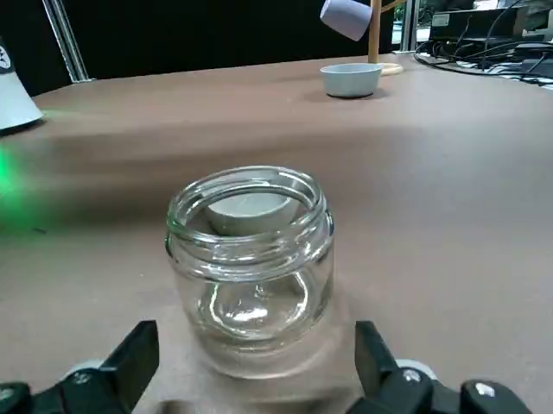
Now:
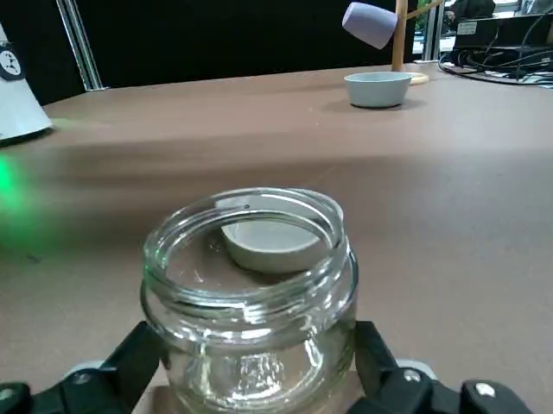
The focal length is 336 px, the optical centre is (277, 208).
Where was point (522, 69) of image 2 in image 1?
[487, 60]
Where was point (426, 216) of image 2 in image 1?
[379, 188]
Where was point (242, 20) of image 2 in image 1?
[225, 12]
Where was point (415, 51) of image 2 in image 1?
[394, 41]
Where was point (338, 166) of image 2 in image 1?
[310, 150]
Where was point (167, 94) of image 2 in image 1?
[153, 85]
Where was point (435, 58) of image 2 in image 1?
[412, 48]
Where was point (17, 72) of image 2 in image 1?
[7, 66]
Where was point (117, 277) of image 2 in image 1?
[118, 241]
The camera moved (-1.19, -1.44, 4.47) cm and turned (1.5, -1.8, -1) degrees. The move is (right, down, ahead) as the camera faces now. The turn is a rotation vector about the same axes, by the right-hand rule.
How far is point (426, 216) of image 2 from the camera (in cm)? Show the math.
Same point in image 1: (379, 188)
Lens distortion: small
Corrected for the turn = (379, 188) rotated by (-1.5, 1.8, 1) degrees = (391, 199)
Parallax in x = 391 − 426 = -35 px
Pixels from centre = 391 − 277 = 114 px
Depth = (focal length × move right − pixels from centre × move ahead) ÷ parallax = (336 × (-1.19) − 114 × 4.47) ÷ (-35) = (-399.84 − 509.58) ÷ (-35) = -909.42 ÷ (-35) = 26.0 cm
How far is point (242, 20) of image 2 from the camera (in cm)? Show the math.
Same point in image 1: (225, 12)
Lens distortion: small
Corrected for the turn = (225, 12) rotated by (-1.5, 1.8, 1) degrees = (240, 24)
Parallax in y = 24 − 20 = 4 px, too small to triangulate
Depth ≈ 106.2 cm
